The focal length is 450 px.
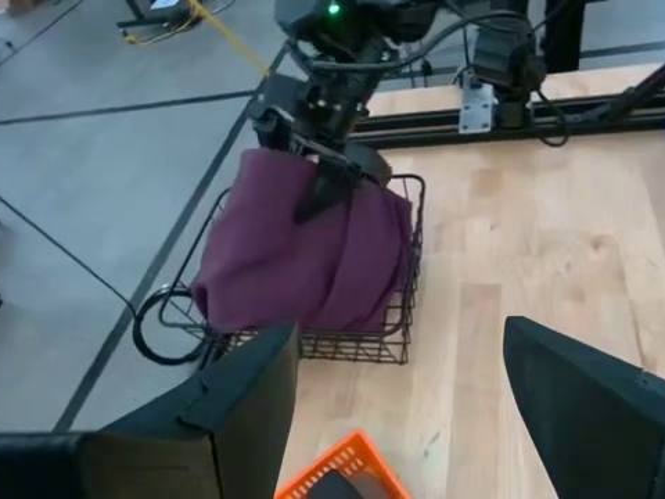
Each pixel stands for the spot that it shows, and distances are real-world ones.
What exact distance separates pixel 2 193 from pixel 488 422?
3561 mm

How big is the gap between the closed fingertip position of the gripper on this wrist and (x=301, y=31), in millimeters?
370

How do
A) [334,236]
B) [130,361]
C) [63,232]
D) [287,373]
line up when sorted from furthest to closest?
[63,232] > [130,361] > [334,236] > [287,373]

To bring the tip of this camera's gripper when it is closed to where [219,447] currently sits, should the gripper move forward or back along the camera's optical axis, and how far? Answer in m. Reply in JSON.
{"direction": "back", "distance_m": 0.047}

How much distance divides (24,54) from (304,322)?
599.3cm

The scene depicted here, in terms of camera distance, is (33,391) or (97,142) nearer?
(33,391)

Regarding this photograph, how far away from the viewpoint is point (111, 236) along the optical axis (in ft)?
7.892

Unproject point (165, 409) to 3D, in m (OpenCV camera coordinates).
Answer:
(-0.024, 0.023, 0.065)

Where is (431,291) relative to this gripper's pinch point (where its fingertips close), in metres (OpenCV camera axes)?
(0.111, 0.034, 0.464)

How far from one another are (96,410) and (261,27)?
3.145 m

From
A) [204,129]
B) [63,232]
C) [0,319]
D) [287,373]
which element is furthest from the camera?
[204,129]

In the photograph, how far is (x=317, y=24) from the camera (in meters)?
0.400

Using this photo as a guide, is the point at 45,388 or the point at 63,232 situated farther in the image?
the point at 63,232

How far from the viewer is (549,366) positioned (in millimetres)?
81

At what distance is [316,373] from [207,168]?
2230 millimetres

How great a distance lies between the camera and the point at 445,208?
0.659 metres

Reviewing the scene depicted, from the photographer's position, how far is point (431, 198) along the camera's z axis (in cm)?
68.1

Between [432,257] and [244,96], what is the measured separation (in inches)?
107.49

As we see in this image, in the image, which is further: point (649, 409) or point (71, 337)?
point (71, 337)

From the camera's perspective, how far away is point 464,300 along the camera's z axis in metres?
0.550

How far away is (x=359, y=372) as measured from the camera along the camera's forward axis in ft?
1.744

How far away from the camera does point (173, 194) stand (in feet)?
8.208

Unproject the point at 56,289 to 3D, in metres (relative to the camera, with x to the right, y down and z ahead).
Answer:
(-1.335, 0.192, 2.246)

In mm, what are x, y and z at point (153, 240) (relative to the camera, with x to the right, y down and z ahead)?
(-883, -44, 2277)

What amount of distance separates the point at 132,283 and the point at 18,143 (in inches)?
89.00

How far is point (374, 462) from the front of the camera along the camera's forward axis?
415mm

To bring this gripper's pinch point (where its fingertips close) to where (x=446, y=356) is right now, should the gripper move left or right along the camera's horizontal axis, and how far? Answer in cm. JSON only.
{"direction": "right", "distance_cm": 11.5}
